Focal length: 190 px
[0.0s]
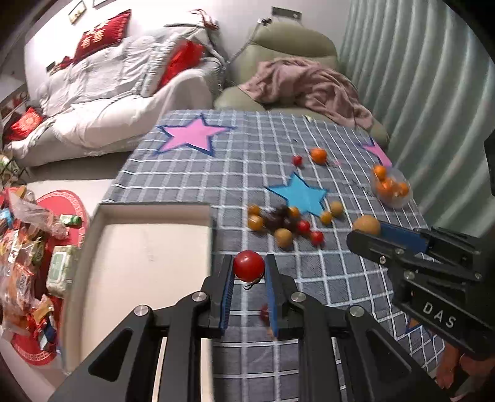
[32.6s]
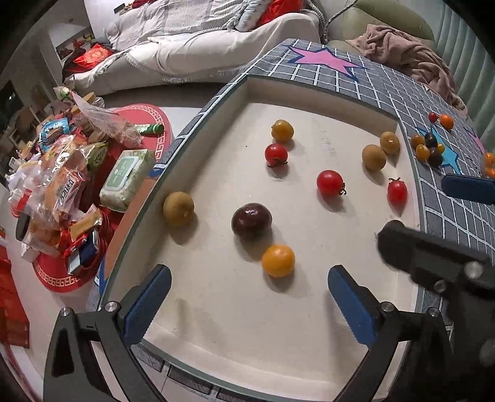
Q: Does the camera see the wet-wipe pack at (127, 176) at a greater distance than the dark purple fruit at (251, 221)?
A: yes
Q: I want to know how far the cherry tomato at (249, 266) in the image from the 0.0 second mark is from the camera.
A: 4.3 in
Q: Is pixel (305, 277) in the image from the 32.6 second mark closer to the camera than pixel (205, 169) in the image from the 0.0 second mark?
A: yes
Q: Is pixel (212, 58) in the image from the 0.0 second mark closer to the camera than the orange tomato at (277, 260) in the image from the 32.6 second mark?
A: no
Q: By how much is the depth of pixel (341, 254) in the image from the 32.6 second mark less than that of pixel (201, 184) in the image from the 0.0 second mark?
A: 8.5 in
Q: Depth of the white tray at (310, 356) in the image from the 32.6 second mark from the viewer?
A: 3.9 in
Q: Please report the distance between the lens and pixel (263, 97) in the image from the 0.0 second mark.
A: 31.3 in
